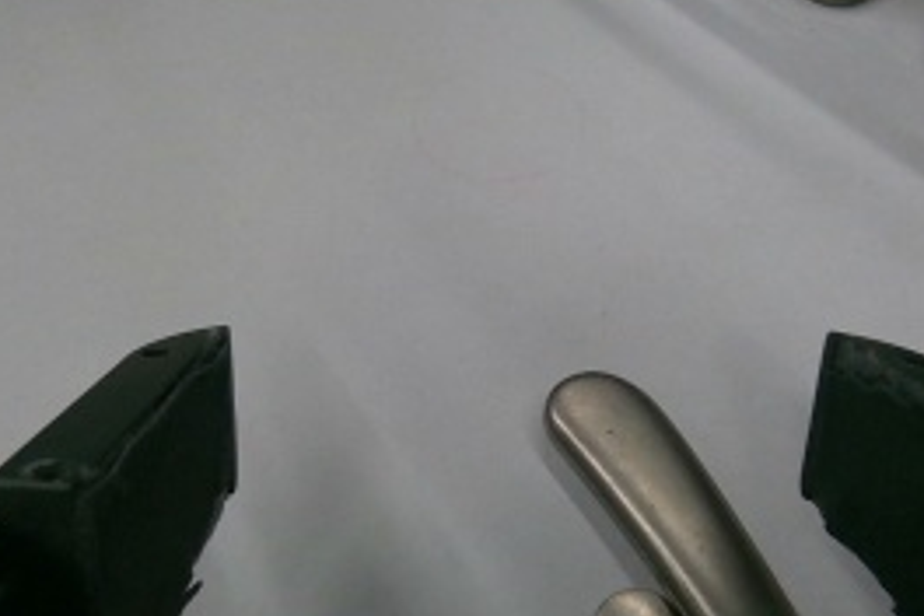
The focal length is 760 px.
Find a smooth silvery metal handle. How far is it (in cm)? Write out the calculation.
Position in the image: (621, 442)
Endpoints: (667, 584), (745, 530)
Size in the image = sqrt((745 - 667)^2 + (584 - 530)^2) = 95 px
Actual size ≈ 1.4 cm
Depth = focal length * actual size / size in the image = 760 * 1.4 / 95 = 11.2 cm
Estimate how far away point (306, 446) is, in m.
0.128
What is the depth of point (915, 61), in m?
0.178
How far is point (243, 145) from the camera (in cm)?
17.3
